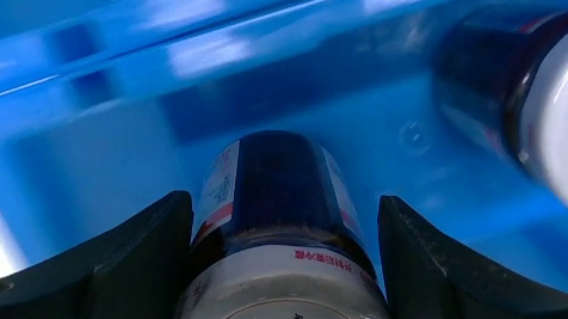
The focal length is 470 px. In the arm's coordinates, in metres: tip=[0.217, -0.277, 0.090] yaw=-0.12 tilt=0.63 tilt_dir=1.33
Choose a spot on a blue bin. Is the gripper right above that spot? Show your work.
Blue bin: pixel (80, 147)
Spot straight below the gripper: (284, 205)
Gap right in the picture ≈ -0.093 m
Gap up in the picture ≈ 0.001 m
Picture right, in the arm's axes = (cos(yaw), sin(yaw)) = (cos(-0.12), sin(-0.12)) = (0.993, -0.120)
Picture up, in the arm's axes = (-sin(yaw), cos(yaw)) = (0.120, 0.993)
Move = gap right × picture right + gap up × picture up = -0.093 × (0.993, -0.120) + 0.001 × (0.120, 0.993) = (-0.092, 0.012) m
New position = tip + move = (0.217, -0.277) + (-0.092, 0.012) = (0.125, -0.265) m
Length of the move = √((-0.092)² + 0.012²) = 0.093 m
Lined up (within 0.02 m)? 0.093 ≥ 0.02, so no
